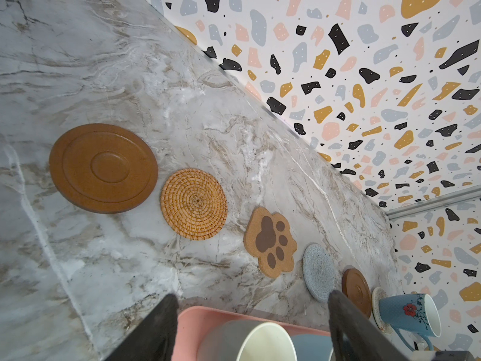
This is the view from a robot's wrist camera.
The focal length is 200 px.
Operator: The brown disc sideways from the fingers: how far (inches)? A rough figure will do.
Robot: 7 inches to the left
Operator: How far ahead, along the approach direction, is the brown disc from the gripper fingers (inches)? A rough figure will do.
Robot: 7 inches
